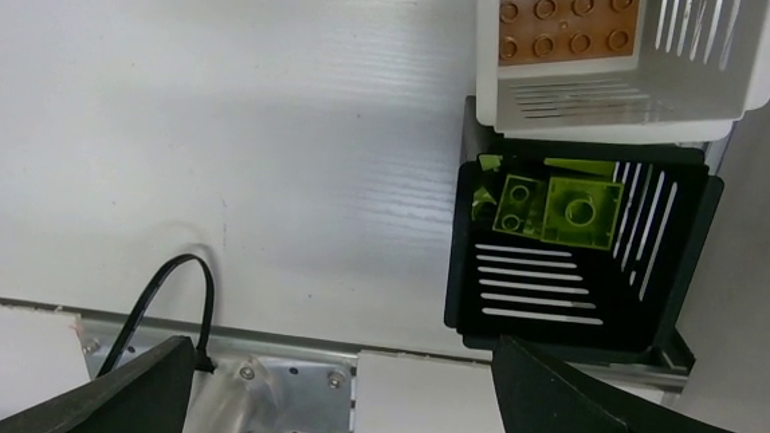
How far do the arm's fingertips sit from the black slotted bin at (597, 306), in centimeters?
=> About 14.2cm.
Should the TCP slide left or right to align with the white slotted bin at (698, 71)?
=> Right.
